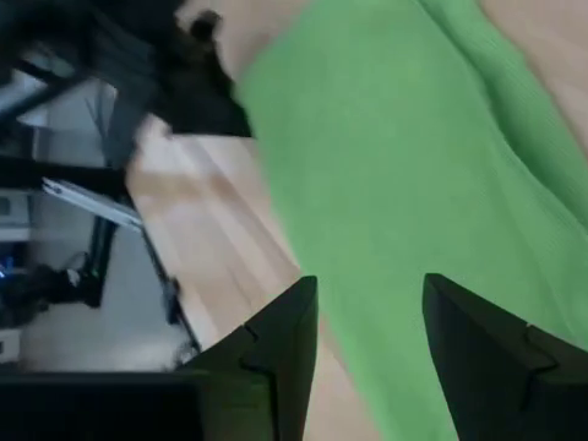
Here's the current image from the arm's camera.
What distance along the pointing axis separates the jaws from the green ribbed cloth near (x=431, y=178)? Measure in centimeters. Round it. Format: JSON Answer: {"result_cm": 12}
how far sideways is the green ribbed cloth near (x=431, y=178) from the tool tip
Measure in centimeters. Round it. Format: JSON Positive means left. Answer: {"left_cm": -5}
